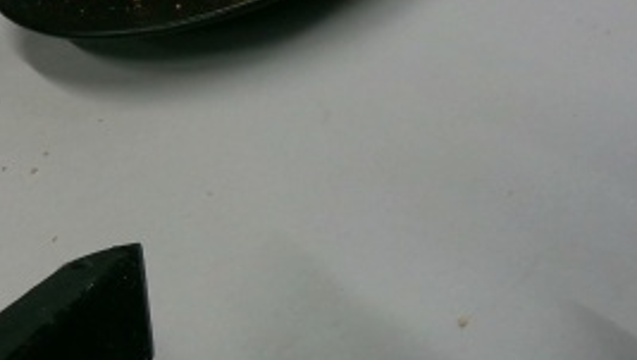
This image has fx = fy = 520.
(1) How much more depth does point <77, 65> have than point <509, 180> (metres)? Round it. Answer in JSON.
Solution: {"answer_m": 0.08}
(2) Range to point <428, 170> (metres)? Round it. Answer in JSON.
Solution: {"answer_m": 0.14}
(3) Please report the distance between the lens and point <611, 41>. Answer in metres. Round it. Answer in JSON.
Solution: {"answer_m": 0.16}
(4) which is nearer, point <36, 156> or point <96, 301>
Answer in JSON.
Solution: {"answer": "point <96, 301>"}
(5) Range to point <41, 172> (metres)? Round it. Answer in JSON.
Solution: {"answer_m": 0.18}
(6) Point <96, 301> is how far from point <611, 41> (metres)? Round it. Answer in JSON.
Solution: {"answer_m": 0.16}
